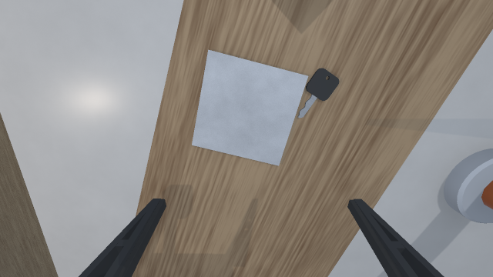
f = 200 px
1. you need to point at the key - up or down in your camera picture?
up
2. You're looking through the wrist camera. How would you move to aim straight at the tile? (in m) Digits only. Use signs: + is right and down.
[-0.006, -0.009]
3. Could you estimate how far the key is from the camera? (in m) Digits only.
0.213
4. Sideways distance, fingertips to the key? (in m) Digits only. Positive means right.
0.069
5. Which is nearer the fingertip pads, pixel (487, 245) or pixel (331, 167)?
pixel (331, 167)
